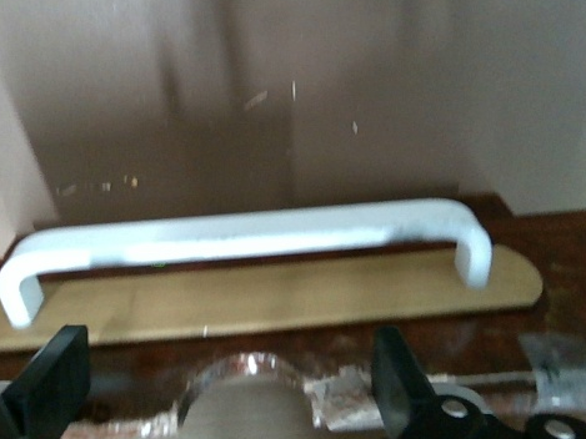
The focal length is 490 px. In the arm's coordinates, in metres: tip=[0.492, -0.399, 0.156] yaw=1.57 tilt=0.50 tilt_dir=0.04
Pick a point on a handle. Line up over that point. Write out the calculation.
Handle: pixel (245, 240)
Where the gripper would land: (234, 257)
Error right in the image ≈ 0.005 m
Error up in the image ≈ 0.008 m
Image right, in the arm's axes = (cos(yaw), sin(yaw)) = (cos(1.57), sin(1.57)) = (0.001, 1.000)
Image up, in the arm's axes = (-sin(yaw), cos(yaw)) = (-1.000, 0.001)
Move = error right * image right + error up * image up = 0.005 * (0.001, 1.000) + 0.008 * (-1.000, 0.001) = (-0.008, 0.005) m
Target = tip + move = (0.492, -0.399) + (-0.008, 0.005) = (0.484, -0.394) m
Distance to move = sqrt((-0.008)^2 + 0.005^2) = 0.009 m
Already lined up (within 0.02 m)? 0.009 < 0.02, so yes
